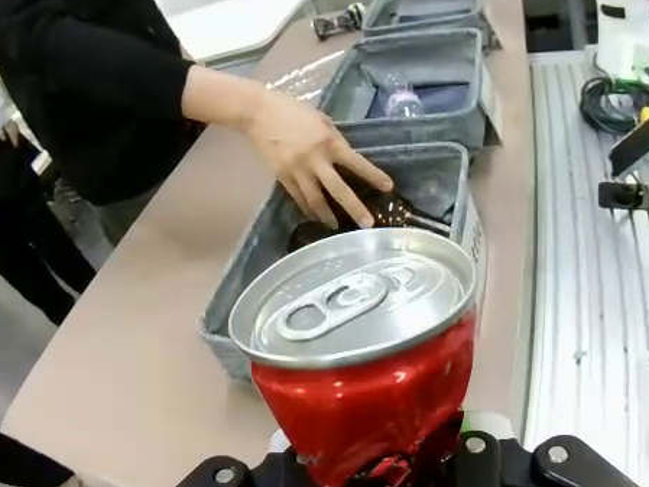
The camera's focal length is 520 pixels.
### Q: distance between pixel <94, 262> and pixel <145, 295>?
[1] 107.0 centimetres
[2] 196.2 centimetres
2

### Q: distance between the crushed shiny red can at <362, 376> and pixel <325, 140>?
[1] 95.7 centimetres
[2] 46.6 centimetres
2

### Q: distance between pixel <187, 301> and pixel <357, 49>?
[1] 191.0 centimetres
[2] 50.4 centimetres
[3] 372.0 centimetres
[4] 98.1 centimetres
2

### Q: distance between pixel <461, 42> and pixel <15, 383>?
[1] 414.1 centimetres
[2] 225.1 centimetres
2

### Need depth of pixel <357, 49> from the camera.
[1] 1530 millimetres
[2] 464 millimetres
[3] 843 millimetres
3

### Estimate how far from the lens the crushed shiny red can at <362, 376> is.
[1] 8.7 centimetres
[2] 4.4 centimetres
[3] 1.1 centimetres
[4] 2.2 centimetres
1

